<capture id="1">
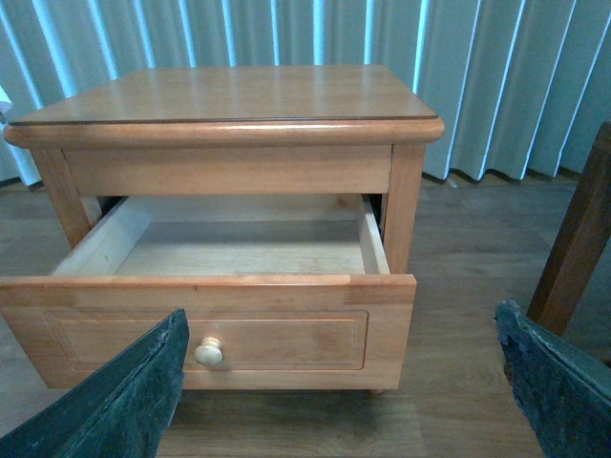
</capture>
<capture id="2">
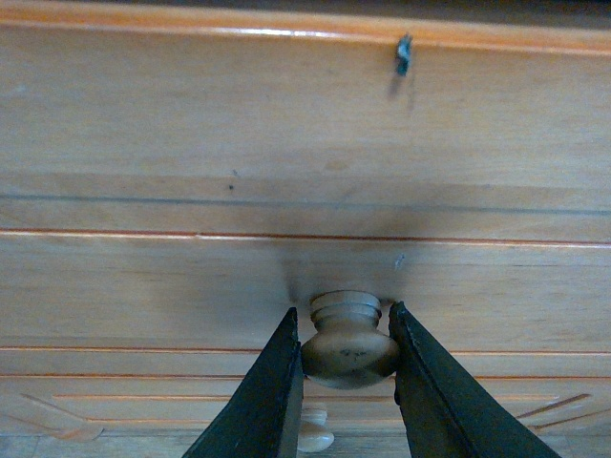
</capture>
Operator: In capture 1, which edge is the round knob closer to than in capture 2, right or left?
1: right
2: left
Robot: 2
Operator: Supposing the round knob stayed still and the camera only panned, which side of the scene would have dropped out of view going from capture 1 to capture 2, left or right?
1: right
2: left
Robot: 1
